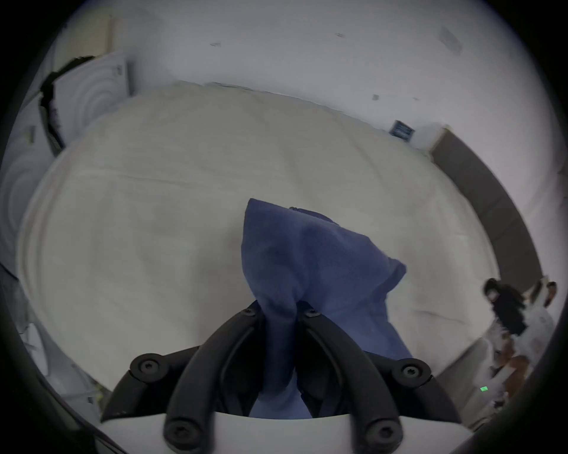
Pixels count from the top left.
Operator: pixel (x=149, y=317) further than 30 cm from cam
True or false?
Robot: False.
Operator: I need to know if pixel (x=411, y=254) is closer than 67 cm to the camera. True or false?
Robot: True.
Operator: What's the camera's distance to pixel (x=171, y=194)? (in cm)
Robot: Close to 21.8 cm.
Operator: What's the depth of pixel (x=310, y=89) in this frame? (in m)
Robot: That's 0.744 m.
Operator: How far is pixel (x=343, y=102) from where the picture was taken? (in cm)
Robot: About 78.4 cm.
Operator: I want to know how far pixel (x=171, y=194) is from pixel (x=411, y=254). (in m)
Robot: Just about 0.446 m.
